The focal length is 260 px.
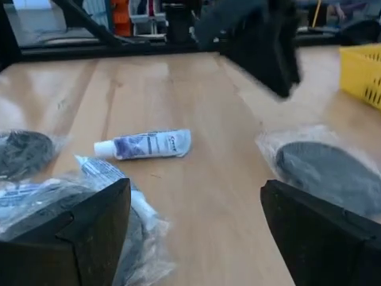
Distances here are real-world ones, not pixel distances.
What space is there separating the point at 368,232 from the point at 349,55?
0.370 m

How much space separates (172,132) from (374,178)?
18.3 cm

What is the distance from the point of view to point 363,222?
0.071 metres

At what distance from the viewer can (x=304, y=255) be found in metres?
0.081

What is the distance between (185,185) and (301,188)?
0.099 m

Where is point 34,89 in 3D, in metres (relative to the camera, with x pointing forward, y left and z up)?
(0.398, 0.252, 0.086)

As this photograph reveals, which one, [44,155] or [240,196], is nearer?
[240,196]

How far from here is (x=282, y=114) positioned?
1.110 ft

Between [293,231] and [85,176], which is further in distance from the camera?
[85,176]

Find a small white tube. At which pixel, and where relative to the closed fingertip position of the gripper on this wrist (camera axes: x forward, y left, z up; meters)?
[145, 145], offset (0.147, 0.047, 0.017)

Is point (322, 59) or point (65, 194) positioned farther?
point (322, 59)

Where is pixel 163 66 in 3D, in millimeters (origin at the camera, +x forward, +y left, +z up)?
(481, 50, 141)

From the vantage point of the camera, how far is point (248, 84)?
416mm

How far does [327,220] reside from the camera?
7.2 centimetres

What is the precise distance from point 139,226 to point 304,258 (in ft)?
0.350

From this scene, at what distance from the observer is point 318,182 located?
22.6 cm

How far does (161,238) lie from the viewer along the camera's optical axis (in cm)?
18.1

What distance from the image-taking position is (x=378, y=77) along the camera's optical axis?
1.095 ft
